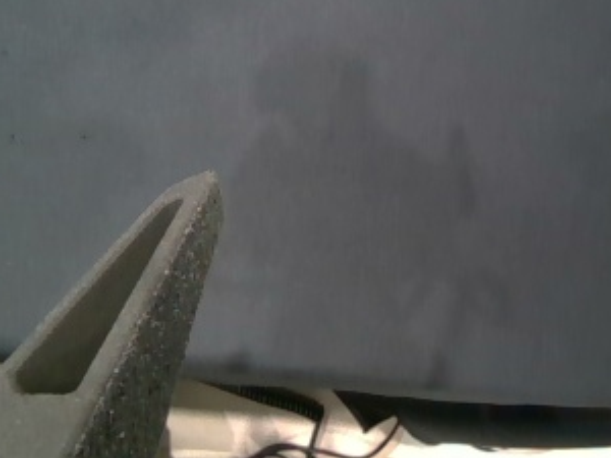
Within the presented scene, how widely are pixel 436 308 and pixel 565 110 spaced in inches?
5.69

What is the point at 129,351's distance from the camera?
8.7 cm

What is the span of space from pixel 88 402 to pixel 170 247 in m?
0.03

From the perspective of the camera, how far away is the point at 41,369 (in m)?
0.09

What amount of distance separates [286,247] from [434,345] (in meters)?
0.10

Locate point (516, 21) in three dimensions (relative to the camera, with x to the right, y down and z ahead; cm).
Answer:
(12.8, -12.7, 38.7)

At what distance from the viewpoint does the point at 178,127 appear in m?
0.36

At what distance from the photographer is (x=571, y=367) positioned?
35.1 cm

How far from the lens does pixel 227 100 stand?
364 mm

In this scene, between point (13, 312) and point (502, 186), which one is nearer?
point (13, 312)

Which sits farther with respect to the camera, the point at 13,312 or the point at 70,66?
the point at 70,66

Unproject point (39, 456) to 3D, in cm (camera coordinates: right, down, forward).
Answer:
(-2.7, 2.4, 7.3)

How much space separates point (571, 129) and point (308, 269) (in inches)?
6.99

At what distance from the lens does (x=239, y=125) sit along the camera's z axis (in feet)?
1.19

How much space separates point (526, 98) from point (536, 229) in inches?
3.11

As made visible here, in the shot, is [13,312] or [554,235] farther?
[554,235]

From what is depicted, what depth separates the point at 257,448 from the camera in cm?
101.4

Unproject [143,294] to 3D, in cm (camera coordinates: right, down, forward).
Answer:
(-2.2, 0.9, 9.6)

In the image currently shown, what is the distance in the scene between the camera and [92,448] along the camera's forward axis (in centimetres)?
7.8

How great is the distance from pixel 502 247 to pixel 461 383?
0.258 ft

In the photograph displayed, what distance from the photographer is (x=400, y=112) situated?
1.217 ft
